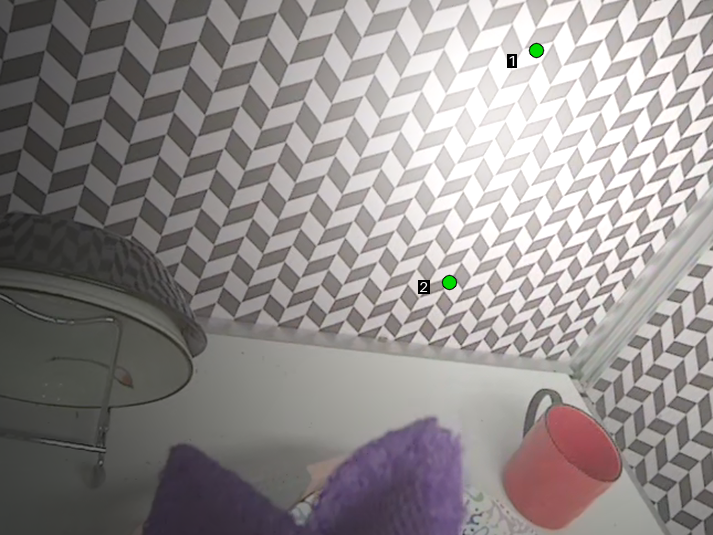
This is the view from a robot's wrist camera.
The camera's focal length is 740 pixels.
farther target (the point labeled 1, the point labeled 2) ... the point labeled 2
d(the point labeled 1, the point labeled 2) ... 26.3 centimetres
